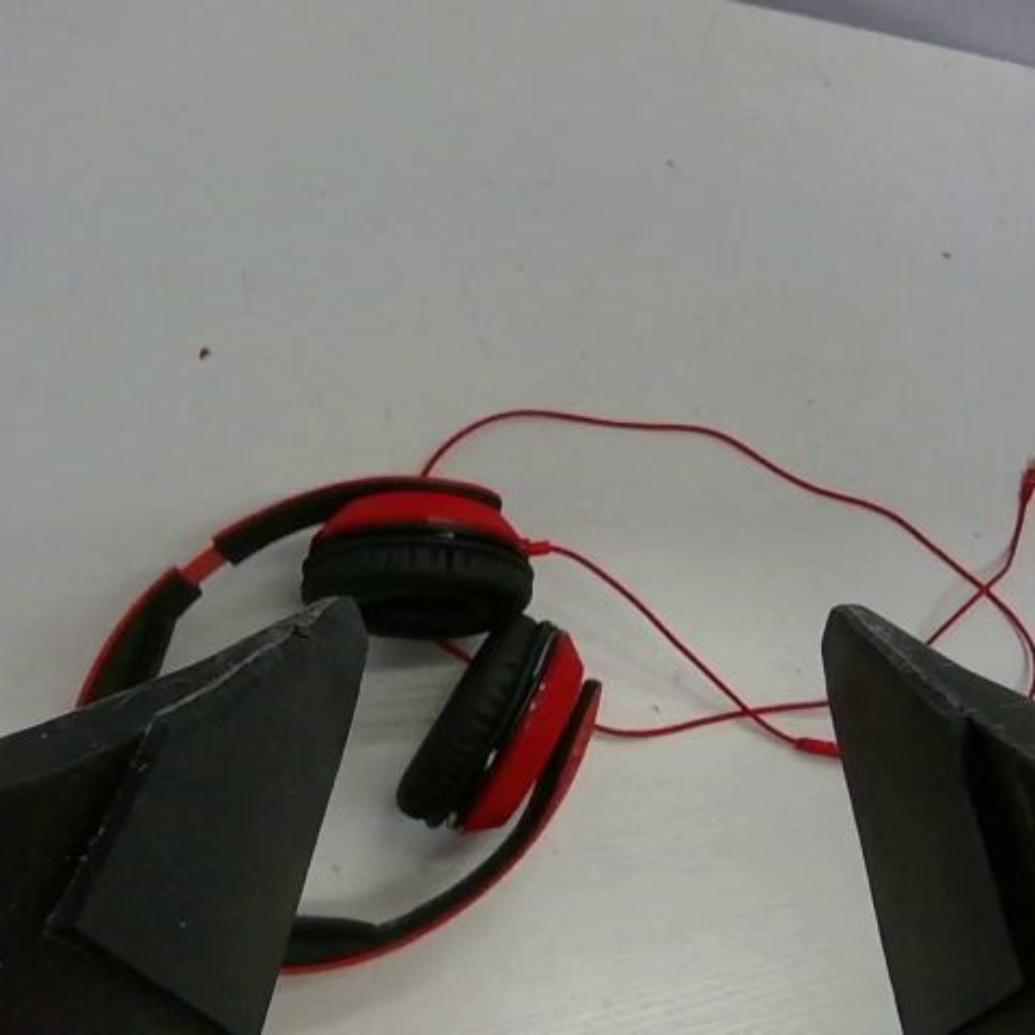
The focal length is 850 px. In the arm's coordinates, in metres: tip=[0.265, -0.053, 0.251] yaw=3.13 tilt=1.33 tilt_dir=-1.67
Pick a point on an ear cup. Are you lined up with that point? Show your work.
Ear cup: at (447, 775)
Where the gripper would land if it went straight down: (446, 764)
Error right in the picture ≈ 0.001 m
Error up in the picture ≈ -0.003 m
Picture right, in the arm's axes = (cos(yaw), sin(yaw)) = (cos(3.13), sin(3.13)) = (-1.000, 0.012)
Picture up, in the arm's axes = (-sin(yaw), cos(yaw)) = (-0.012, -1.000)
Move = error right × picture right + error up × picture up = 0.001 × (-1.000, 0.012) + (-0.003) × (-0.012, -1.000) = (-0.001, 0.003) m
Goal = tip + move = (0.265, -0.053) + (-0.001, 0.003) = (0.264, -0.050) m
Length of the move = √((-0.001)² + 0.003²) = 0.003 m
Lined up (within 0.02 m)? 0.003 < 0.02, so yes
